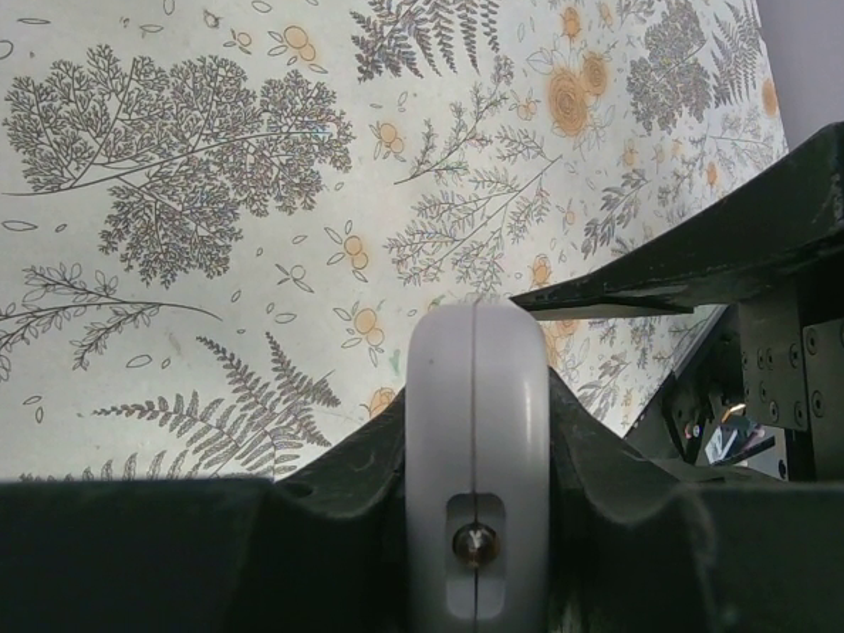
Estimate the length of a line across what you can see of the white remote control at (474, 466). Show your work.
Actual span: about 1.7 cm
Endpoints: (405, 466), (549, 466)
Apparent span = 549 - 405 = 144 px
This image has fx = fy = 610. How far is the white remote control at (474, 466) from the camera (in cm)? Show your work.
Distance from the camera = focal length * actual span / apparent span = 610 * 1.7 / 144 = 7.2 cm
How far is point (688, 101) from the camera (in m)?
0.53
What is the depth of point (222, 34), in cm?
24.8
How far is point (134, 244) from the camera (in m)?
0.23
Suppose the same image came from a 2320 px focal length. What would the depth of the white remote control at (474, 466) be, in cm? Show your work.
Distance from the camera = focal length * actual span / apparent span = 2320 * 1.7 / 144 = 27.4 cm
